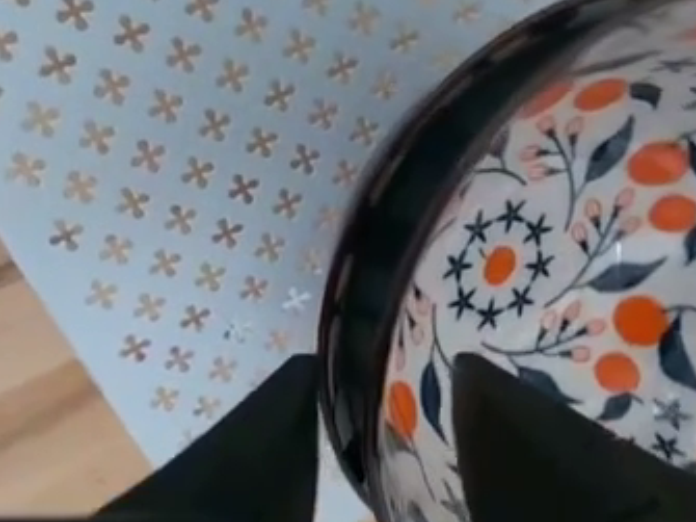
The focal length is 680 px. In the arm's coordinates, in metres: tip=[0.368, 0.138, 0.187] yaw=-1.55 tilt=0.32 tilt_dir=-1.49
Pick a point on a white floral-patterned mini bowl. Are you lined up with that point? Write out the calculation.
White floral-patterned mini bowl: pixel (649, 248)
Where the gripper would land: (291, 272)
Gap right in the image ≈ 0.082 m
Gap up in the image ≈ 0.006 m
Image right, in the arm's axes = (cos(yaw), sin(yaw)) = (cos(-1.55), sin(-1.55)) = (0.021, -1.000)
Image up, in the arm's axes = (-sin(yaw), cos(yaw)) = (1.000, 0.021)
Move = gap right × image right + gap up × image up = 0.082 × (0.021, -1.000) + 0.006 × (1.000, 0.021) = (0.008, -0.082) m
New position = tip + move = (0.368, 0.138) + (0.008, -0.082) = (0.376, 0.056) m
Distance to move = √(0.008² + (-0.082)²) = 0.082 m
Lined up (within 0.02 m)? 0.082 ≥ 0.02, so no
